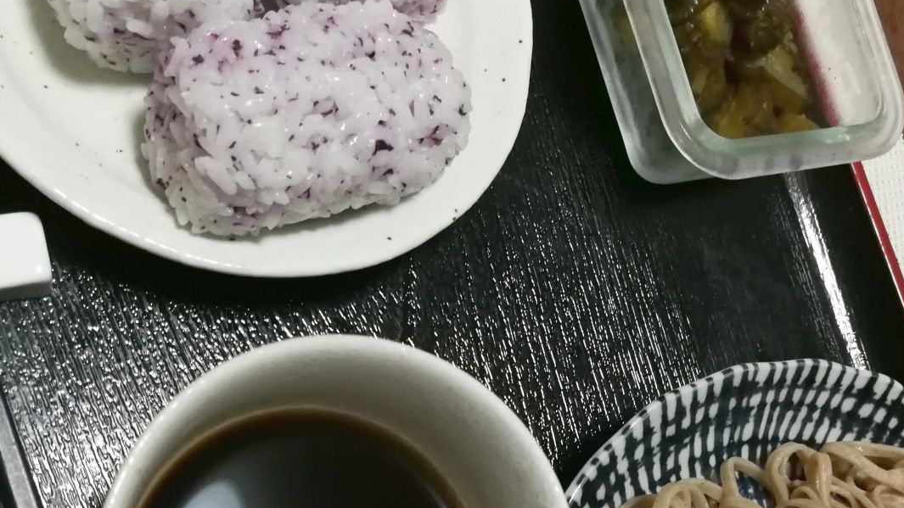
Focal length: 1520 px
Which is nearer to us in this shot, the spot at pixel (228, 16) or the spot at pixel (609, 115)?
The spot at pixel (228, 16)
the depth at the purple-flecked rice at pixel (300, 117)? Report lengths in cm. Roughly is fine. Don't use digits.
Twenty-nine centimetres
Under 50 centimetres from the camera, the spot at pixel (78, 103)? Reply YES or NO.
YES
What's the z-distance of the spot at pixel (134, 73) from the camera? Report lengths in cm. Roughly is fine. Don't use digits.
Thirty centimetres
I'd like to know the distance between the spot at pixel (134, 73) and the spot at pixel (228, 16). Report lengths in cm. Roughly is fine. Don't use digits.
Two centimetres
